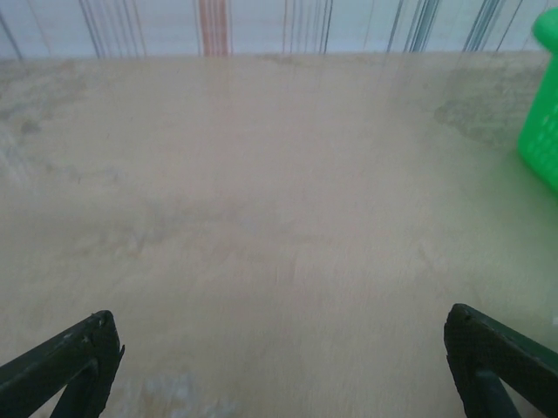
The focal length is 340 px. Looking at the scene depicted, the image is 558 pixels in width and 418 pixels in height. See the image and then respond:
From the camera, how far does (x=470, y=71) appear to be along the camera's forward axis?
39.1 cm

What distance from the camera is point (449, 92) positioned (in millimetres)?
354

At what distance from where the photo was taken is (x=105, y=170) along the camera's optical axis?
25.1 centimetres

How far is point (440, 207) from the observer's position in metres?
0.239

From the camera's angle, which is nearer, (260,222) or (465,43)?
(260,222)

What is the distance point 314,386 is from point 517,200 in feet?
0.669

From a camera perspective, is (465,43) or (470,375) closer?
(470,375)

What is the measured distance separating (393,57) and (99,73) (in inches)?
13.23

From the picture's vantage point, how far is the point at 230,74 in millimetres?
363

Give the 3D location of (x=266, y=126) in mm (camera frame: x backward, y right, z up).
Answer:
(-298, -8, 70)

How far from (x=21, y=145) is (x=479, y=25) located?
1.759 feet

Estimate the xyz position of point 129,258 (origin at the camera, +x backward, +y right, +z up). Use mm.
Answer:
(-199, -86, -30)

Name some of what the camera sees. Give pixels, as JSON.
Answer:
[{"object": "green mesh basket", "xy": [543, 131]}]

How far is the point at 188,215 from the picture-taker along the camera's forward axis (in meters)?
0.224

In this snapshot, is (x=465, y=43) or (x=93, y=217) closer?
(x=93, y=217)

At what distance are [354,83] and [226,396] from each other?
319mm

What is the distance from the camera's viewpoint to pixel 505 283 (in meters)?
0.198

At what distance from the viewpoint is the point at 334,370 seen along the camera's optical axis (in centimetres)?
16.2
